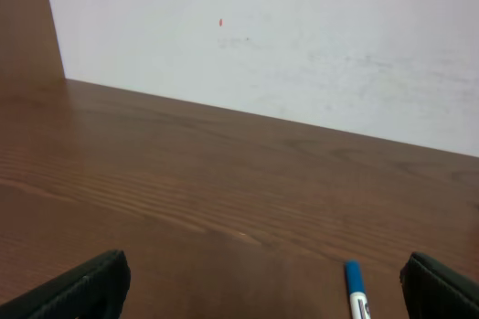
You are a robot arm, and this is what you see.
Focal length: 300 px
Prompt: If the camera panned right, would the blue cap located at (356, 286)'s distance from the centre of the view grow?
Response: no

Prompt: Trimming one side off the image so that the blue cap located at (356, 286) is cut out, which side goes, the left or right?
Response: right

